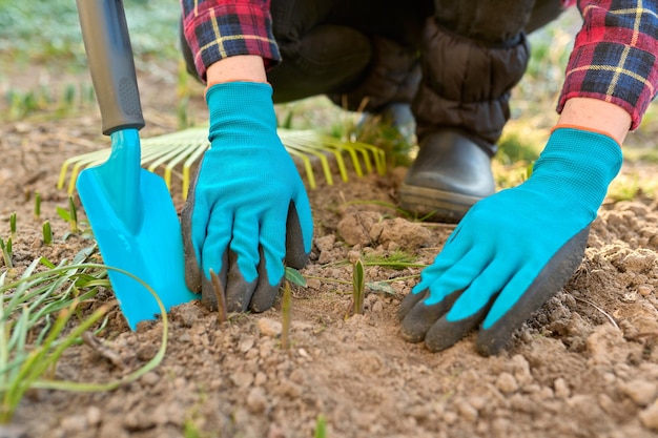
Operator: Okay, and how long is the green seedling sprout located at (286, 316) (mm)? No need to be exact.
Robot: Roughly 51 mm.
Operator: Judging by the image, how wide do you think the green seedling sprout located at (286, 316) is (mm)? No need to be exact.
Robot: Roughly 6 mm.
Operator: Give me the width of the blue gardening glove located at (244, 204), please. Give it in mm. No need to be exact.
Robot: Roughly 110 mm.
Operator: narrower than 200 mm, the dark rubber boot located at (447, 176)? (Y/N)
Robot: Y.
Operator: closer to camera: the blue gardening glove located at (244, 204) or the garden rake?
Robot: The blue gardening glove.
